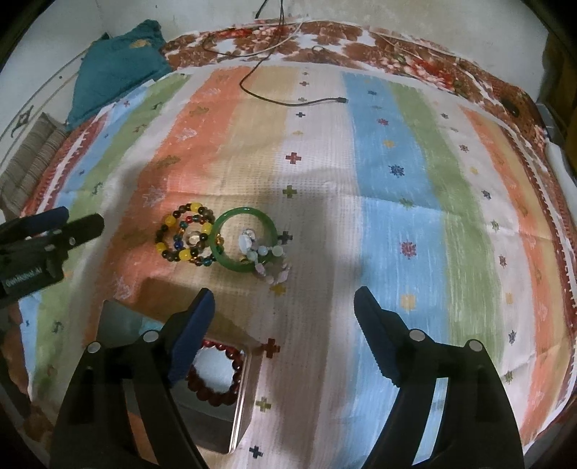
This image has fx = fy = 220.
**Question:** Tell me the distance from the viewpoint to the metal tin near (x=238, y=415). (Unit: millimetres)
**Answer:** ~154 millimetres.

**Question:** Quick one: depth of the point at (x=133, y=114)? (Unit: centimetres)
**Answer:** ~37.7 centimetres.

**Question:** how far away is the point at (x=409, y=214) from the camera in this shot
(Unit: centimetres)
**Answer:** ~23.8 centimetres.

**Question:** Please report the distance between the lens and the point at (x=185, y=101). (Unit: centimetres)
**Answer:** ~36.8 centimetres.

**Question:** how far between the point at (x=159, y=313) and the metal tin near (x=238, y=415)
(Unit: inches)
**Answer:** ~5.2 inches.

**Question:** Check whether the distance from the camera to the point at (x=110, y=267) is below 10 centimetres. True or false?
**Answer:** False.

